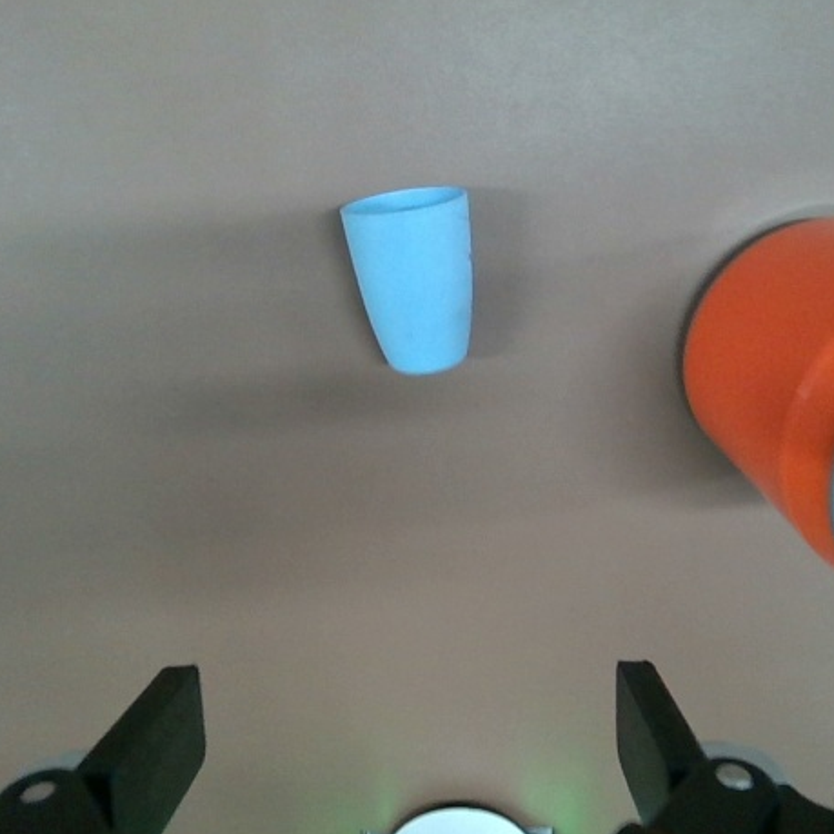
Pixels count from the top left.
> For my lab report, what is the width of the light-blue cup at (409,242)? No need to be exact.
7 cm
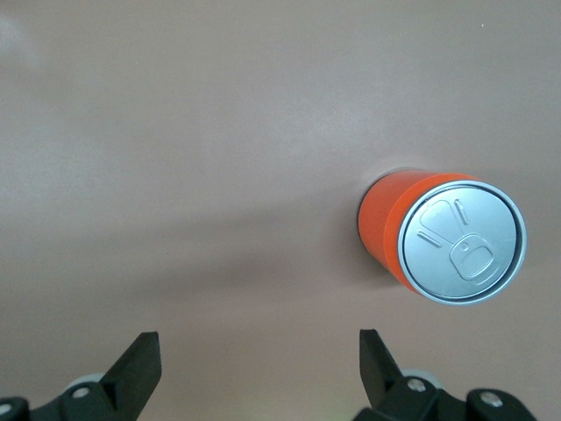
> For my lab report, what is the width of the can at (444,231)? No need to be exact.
17 cm
